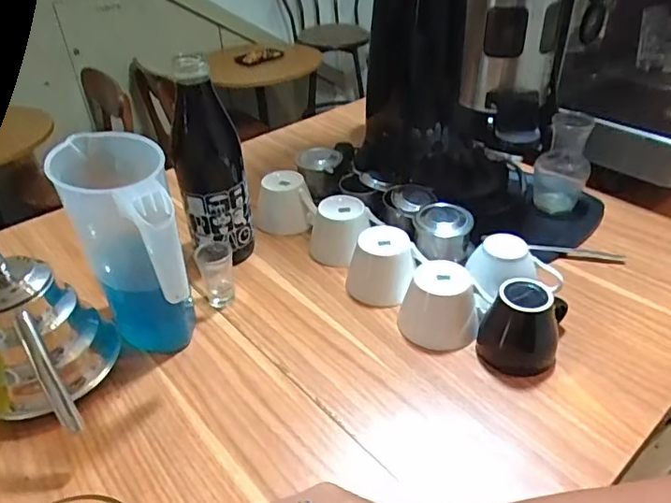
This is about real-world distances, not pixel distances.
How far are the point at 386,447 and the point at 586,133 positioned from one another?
0.506m

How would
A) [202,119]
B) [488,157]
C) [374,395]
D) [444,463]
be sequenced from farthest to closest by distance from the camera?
[488,157]
[202,119]
[374,395]
[444,463]

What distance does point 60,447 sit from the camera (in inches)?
19.53

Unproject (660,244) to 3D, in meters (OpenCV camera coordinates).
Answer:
(0.434, -0.009, 0.714)

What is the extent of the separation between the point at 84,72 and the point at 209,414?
249.0cm

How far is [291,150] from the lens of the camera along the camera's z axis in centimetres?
101.1

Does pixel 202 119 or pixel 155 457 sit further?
pixel 202 119

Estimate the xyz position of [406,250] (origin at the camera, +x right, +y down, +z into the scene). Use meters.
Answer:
(0.084, -0.002, 0.629)

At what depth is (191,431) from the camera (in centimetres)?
50.4

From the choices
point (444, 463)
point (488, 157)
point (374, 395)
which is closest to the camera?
point (444, 463)

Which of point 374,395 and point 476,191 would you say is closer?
point 374,395

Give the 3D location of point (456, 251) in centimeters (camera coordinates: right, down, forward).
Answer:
(15.4, 0.1, 68.4)

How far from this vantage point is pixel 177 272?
486 millimetres

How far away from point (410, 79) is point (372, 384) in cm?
53.7

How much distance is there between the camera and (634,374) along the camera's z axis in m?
0.539

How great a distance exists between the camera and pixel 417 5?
75.1 centimetres

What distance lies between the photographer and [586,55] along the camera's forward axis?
35.57 inches

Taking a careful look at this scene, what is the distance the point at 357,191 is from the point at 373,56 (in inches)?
10.75

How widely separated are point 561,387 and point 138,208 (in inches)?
17.02

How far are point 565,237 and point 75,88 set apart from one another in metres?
2.547

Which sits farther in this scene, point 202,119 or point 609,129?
point 609,129

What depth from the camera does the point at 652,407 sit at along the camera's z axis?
0.503 m

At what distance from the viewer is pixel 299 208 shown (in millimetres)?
767
